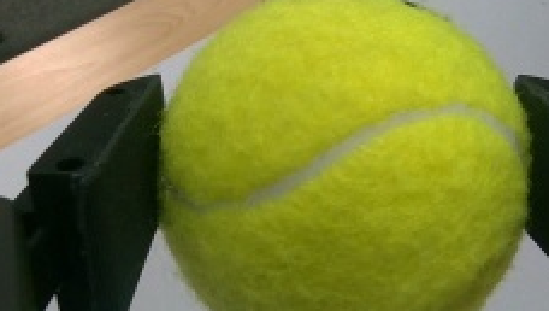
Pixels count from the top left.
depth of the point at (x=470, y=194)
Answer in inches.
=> I'd estimate 2.5 inches.
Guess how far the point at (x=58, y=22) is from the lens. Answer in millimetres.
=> The depth is 1470 millimetres.
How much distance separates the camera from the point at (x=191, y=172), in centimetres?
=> Depth: 7.0 centimetres.
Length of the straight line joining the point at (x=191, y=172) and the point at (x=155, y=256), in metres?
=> About 0.230 metres apart.
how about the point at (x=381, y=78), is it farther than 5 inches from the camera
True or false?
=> False
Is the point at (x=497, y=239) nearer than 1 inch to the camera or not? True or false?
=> False
